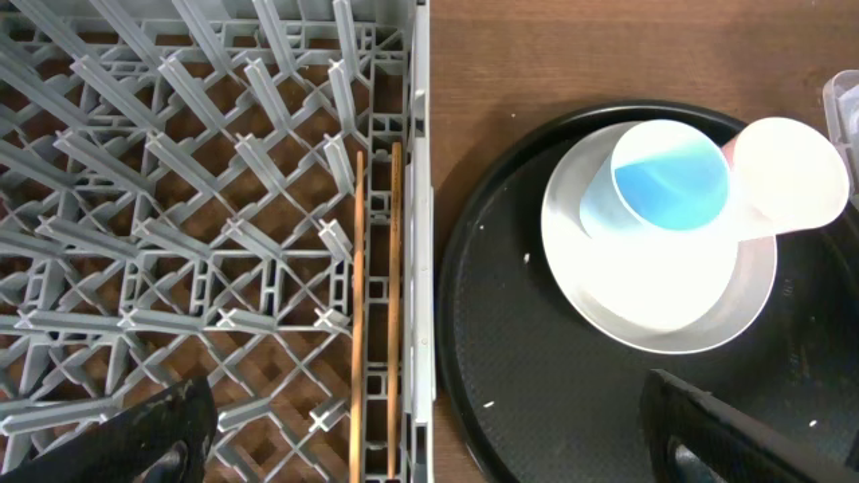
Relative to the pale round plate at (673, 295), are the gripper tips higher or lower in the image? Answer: lower
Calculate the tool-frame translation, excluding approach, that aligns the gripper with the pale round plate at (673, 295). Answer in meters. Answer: 0.192 meters to the right, then 0.117 meters down
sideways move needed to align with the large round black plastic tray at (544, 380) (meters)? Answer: 0.085 meters to the right
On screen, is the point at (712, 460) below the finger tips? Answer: yes
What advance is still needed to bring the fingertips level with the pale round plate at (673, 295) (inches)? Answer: approx. 8.6 inches
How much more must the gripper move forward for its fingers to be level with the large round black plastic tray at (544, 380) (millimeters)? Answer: approx. 175 millimeters
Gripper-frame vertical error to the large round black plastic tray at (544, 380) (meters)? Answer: 0.163 meters down
